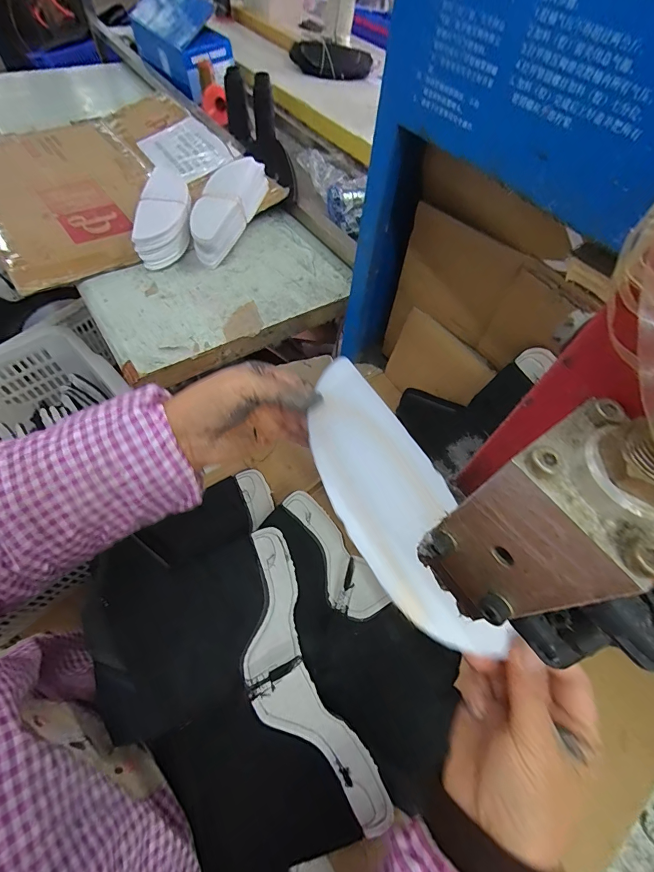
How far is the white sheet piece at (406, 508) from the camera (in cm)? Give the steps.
Opposite edges: (320, 377), (495, 660)
Physical size ≈ 22.7 cm
Size in pixels = √((495 − 320)² + (660 − 377)²) = 333 px
Focal length ≈ 380 px
Depth = focal length × physical size ÷ size in pixels = 380 × 22.7 ÷ 333 = 25.9 cm
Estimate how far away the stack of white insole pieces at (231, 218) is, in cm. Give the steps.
Opposite edges: (260, 163), (199, 260)
Physical size ≈ 20.2 cm
Size in pixels = √((260 − 199)² + (260 − 163)²) = 115 px
Depth = focal length × physical size ÷ size in pixels = 380 × 20.2 ÷ 115 = 66.7 cm
